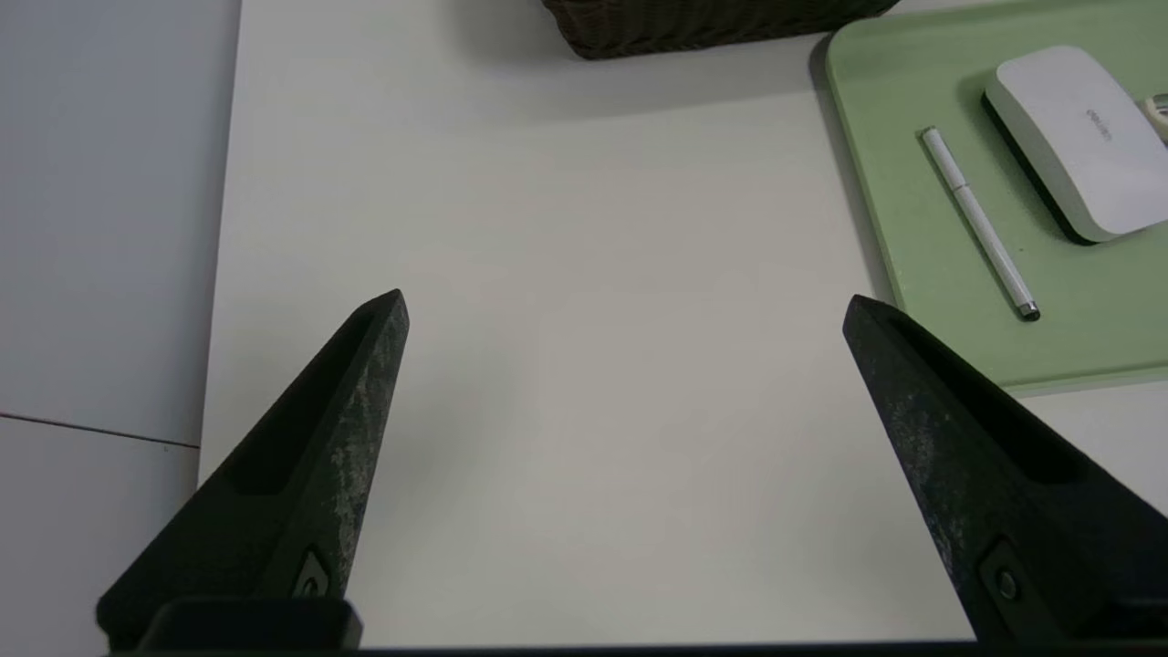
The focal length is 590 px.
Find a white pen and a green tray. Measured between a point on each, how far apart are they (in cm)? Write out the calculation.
White pen: pixel (971, 208), depth ≈ 35.9 cm
Green tray: pixel (914, 62), depth ≈ 40.1 cm
Offset across the image ≈ 11.0 cm
Depth offset = 40.1 − 35.9 = 4.2 cm
Distance = √(offset across the image² + depth offset²) = √(11.0² + 4.2²) = 11.8 cm
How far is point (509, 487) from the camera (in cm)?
33.1
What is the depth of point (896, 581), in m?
0.304
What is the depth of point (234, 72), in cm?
43.7
